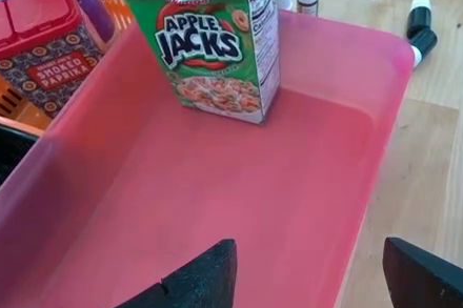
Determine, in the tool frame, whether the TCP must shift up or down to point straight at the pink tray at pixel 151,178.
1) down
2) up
1
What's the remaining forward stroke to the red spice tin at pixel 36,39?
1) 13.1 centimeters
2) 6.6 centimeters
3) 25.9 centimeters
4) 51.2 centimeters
1
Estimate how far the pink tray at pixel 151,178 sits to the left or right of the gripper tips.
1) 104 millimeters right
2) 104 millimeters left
2
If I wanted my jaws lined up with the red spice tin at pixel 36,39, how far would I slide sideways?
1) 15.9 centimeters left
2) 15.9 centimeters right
1
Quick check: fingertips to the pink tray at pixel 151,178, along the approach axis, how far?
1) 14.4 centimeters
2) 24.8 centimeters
1
